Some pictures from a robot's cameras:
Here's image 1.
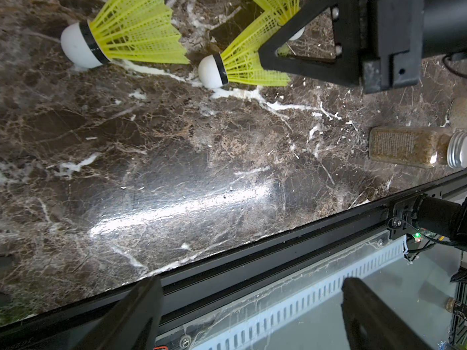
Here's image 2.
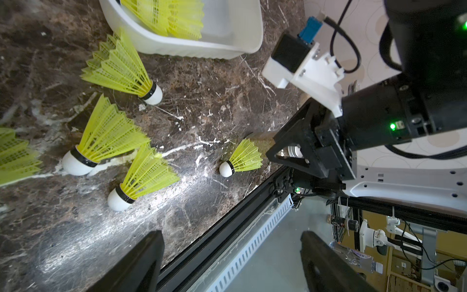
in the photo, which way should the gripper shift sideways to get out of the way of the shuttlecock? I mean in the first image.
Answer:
right
